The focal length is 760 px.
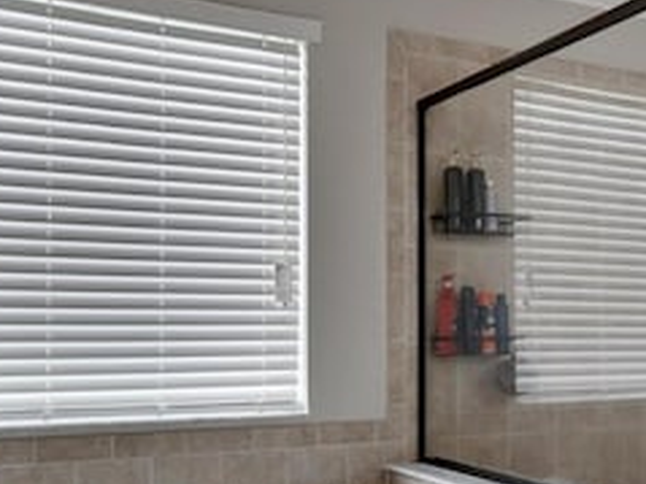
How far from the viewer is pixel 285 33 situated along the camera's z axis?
2277mm

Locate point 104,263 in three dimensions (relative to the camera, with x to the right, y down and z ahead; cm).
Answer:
(-58, 6, 197)

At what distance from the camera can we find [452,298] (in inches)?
93.9

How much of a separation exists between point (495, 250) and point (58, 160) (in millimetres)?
1294

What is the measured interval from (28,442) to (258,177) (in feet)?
3.16

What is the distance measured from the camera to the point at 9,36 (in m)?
1.93

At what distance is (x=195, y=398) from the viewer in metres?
2.08

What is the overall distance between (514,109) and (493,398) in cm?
86

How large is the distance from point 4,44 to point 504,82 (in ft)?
4.59

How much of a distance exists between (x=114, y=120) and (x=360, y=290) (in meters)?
0.87

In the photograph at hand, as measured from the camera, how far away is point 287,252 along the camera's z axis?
88.5 inches

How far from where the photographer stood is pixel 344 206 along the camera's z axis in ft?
7.64

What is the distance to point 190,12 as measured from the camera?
2147 mm

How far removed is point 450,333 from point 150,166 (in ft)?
3.43

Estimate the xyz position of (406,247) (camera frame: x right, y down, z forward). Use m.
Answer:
(0.25, 0.03, 2.41)

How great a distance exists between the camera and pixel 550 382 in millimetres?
2285

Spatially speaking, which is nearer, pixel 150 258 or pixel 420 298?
pixel 150 258

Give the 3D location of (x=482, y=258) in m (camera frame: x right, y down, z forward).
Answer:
(0.48, 0.06, 2.37)

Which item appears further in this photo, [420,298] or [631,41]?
[420,298]

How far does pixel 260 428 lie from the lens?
2.13 meters
